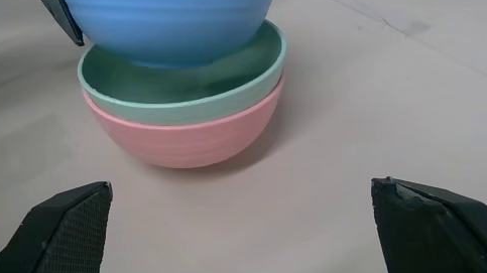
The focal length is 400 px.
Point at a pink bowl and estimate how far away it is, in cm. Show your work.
Position in the image: (191, 146)
Edge pixels: (106, 132), (268, 120)
Size in pixels = √((268 - 106)² + (132 - 120)²) = 162 px
Real size ≈ 9.7 cm
Distance from the camera = focal length · real size / size in pixels = 400 · 9.7 / 162 = 24.0 cm
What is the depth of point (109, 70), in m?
0.270
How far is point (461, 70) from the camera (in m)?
0.348
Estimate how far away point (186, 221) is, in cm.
25.8
